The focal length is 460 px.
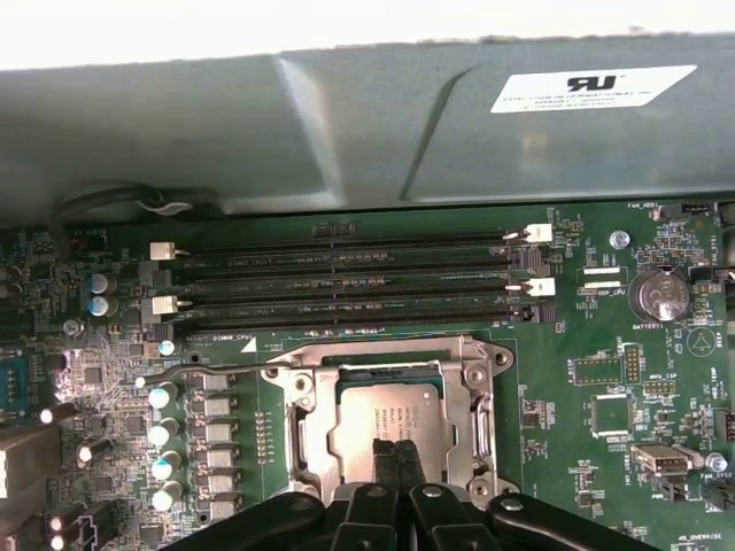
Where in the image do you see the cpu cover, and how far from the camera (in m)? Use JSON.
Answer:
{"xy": [469, 402], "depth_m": 0.180}

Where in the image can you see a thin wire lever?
(195, 370)

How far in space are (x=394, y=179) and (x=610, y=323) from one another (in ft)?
0.38

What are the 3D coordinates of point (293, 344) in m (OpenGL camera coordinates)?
(-0.031, -0.026, -0.186)

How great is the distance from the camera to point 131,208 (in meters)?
0.17

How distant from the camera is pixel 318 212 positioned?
0.19m

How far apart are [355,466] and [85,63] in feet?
0.55

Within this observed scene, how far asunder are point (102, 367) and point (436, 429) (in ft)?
0.46

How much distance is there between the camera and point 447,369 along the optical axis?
7.08 inches

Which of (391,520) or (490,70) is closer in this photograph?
(490,70)

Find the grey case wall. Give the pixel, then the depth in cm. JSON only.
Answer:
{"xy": [345, 126], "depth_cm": 9.5}

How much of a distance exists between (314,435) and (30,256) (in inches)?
5.49

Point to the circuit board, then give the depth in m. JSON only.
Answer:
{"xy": [569, 333], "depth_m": 0.188}

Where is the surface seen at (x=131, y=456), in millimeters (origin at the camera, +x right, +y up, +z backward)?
(-98, -73, -186)

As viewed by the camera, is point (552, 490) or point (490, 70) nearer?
point (490, 70)

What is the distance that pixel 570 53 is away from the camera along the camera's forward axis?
2.59 inches

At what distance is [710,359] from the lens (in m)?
0.19

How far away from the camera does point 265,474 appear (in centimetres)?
18.6

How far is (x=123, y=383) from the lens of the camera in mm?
186

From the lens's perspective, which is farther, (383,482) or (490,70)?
(383,482)

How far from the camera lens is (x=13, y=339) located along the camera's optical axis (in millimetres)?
184
